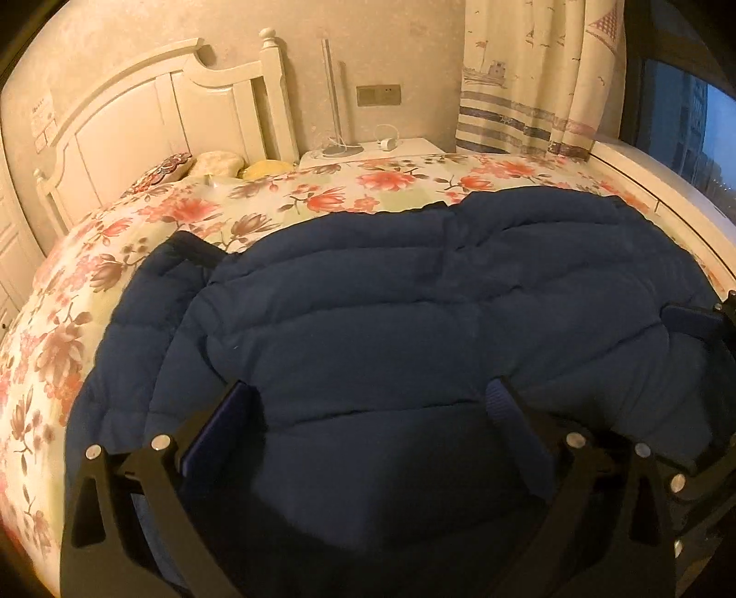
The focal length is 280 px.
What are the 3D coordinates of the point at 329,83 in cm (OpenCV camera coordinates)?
(-13.8, -81.3, 80.8)

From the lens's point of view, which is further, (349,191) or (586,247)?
(349,191)

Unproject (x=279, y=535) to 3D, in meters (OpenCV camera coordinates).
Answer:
(-0.029, 0.078, 0.069)

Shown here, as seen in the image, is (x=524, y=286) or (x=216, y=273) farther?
(x=216, y=273)

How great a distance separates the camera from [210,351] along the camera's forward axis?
0.390 ft

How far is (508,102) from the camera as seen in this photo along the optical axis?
62.8 cm

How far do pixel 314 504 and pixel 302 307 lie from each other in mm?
81

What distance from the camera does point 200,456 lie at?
6.6 cm

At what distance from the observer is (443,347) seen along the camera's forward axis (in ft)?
0.34

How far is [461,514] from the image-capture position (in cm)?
7.0

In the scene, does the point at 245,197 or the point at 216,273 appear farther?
the point at 245,197

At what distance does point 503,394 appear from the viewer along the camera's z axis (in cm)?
8.9

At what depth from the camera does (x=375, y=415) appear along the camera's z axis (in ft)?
0.31

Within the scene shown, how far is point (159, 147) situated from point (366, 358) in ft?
4.25

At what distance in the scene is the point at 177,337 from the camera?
124 millimetres

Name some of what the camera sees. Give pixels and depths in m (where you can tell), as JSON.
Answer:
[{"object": "white bedside cabinet", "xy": [382, 150], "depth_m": 0.893}, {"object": "striped nautical curtain", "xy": [529, 78]}, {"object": "floral red-and-cream bedspread", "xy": [175, 216], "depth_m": 0.324}, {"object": "navy blue quilted puffer jacket", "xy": [414, 322], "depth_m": 0.112}, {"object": "white wooden headboard", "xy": [152, 120]}]

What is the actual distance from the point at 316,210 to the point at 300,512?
11.57 inches

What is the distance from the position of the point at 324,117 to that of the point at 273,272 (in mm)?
1045
